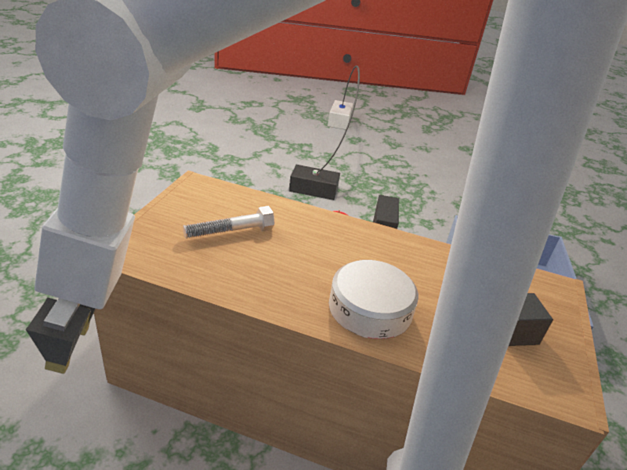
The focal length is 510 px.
Could you work out the distance between the can at pixel (373, 299) and point (253, 416)?
(a) 21.7 centimeters (b) 14.1 centimeters
a
Could you figure out which of the bolt at pixel (233, 224) and the can at pixel (373, 299) is farther away?
(a) the bolt (b) the can
a
From where this photo was taken, how far away is point (253, 416)?
(a) 57.6 centimeters (b) 151.1 centimeters (c) 93.3 centimeters
a
Check which of point (473, 103) and point (549, 453) is farther from the camera.
(a) point (549, 453) (b) point (473, 103)
b
I want to know how far point (326, 399) is from the camera.
(a) 33.5 centimeters (b) 79.9 centimeters (c) 51.7 centimeters
c
Guess how far point (135, 56) is from the lens.
(a) 42.0 centimeters (b) 24.7 centimeters
b
dist point (549, 453) to the bolt at pixel (233, 224)?
(a) 59.7 centimeters (b) 39.0 centimeters
b
